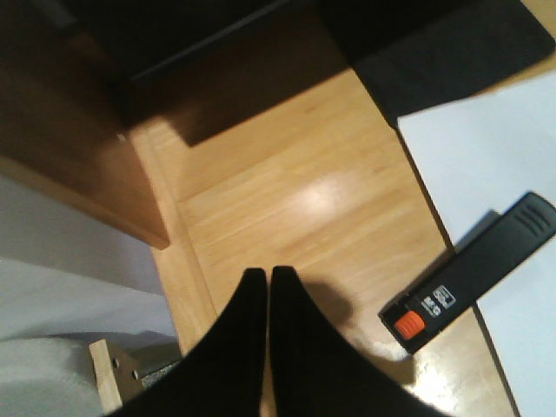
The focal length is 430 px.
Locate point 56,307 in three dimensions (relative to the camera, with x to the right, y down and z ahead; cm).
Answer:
(-22.1, 12.1, 45.1)

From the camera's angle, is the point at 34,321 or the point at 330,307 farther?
the point at 34,321

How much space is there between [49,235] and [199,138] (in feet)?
0.583

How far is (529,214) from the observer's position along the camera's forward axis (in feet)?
0.970

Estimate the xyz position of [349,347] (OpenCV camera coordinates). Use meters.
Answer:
(0.015, 0.029, 0.080)

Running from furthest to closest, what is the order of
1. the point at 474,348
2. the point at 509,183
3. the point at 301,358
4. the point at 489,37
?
the point at 489,37, the point at 509,183, the point at 474,348, the point at 301,358

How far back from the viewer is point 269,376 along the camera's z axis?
0.110m

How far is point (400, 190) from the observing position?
1.311 ft

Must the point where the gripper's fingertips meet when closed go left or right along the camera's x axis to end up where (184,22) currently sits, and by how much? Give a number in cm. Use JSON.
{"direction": "left", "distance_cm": 5.6}

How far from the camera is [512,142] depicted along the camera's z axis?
38.6 centimetres

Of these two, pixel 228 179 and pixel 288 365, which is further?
pixel 228 179

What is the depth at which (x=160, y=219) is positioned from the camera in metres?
0.440

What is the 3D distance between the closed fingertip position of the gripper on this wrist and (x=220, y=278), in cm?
30.0

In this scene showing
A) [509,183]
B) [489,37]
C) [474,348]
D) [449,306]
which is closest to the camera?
[449,306]

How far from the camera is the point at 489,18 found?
1.434 feet

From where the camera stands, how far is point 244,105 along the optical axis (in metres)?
0.477

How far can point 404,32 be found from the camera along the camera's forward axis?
1.489ft

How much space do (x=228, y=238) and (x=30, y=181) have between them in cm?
20.5

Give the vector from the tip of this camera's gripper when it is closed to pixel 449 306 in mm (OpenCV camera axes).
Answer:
(129, 53, 189)

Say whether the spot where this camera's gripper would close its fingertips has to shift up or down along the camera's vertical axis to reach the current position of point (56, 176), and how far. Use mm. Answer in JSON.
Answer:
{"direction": "up", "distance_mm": 39}

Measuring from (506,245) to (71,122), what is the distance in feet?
1.116

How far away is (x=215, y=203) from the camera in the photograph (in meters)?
0.442

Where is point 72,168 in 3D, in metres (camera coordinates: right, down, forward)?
(-0.140, -0.016, 0.308)

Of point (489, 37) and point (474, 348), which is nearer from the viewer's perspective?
point (474, 348)

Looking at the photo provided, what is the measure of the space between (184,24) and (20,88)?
11.9 centimetres

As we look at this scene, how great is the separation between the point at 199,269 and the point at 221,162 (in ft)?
0.381

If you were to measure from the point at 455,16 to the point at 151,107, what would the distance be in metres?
0.345
